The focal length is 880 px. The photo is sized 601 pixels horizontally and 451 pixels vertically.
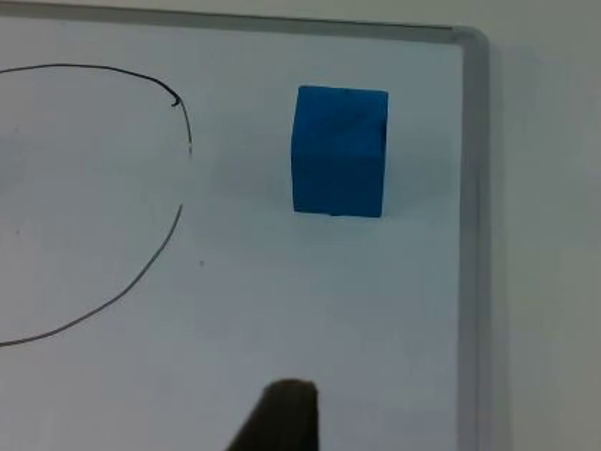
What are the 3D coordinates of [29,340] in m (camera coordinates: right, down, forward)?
(-0.130, 0.055, 0.436)

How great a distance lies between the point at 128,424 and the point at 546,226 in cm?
23.7

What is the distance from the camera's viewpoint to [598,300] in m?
0.438

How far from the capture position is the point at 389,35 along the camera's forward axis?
1.890 ft

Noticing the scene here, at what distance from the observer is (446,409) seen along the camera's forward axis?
400mm

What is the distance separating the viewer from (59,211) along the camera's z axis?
48.9cm

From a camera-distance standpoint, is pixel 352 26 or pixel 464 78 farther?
pixel 352 26

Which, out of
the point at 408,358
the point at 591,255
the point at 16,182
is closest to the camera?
the point at 408,358

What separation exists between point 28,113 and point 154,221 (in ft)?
0.399

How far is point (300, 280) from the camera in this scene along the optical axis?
1.480ft

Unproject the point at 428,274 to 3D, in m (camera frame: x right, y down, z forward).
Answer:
(0.066, 0.025, 0.450)

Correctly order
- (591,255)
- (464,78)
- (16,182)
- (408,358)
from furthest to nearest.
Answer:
(464,78) → (16,182) → (591,255) → (408,358)

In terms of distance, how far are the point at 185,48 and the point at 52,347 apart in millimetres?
228

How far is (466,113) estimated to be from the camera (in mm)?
526

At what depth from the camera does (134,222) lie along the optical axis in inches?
18.94

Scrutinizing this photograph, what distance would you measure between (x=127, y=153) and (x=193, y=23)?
0.405 feet

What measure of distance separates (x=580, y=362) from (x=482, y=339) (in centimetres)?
4.7

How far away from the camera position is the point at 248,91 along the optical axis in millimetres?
545

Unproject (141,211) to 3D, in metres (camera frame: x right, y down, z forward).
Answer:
(-0.086, -0.008, 0.486)

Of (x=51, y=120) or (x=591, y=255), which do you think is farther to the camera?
(x=51, y=120)

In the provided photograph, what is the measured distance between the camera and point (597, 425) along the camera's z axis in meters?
0.395

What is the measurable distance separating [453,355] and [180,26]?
30.0 cm

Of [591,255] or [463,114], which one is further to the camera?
[463,114]
